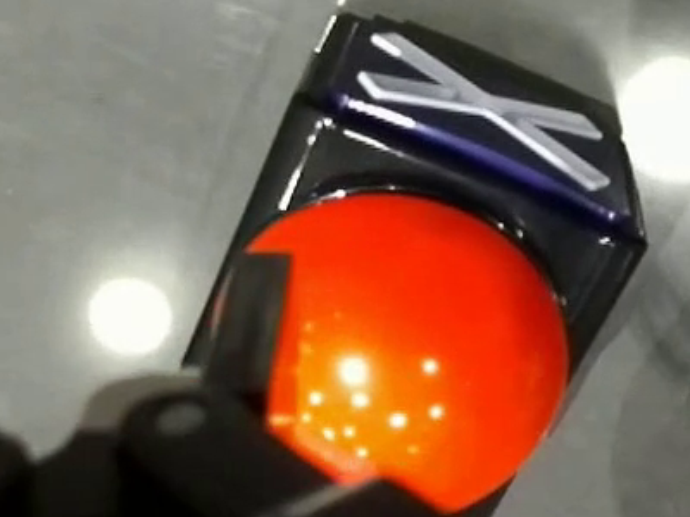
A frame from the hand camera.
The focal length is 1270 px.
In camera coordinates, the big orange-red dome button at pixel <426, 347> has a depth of 29.3 cm.
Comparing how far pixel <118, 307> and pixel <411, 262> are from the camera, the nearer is pixel <411, 262>.
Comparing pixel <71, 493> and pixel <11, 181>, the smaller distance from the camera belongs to pixel <71, 493>.
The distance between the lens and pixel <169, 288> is 41.9 cm.
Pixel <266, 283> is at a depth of 14.5 cm.
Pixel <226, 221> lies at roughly 40.5 cm from the camera.
